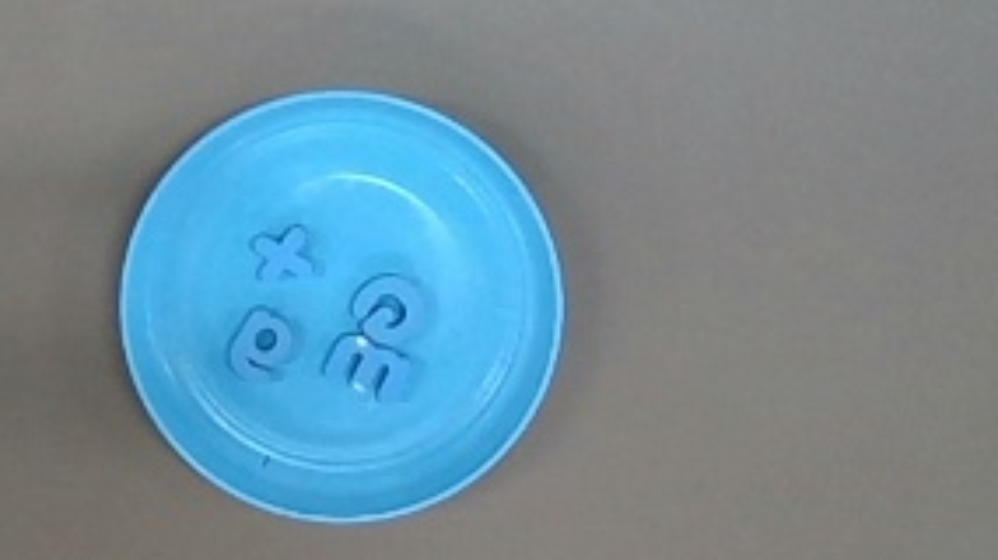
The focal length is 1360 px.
Determine the physical width of the blue plate. Report lengths in centimetres.
Answer:
19.7 cm
What is the depth value of the blue plate in centimetres?
Answer:
62.5 cm
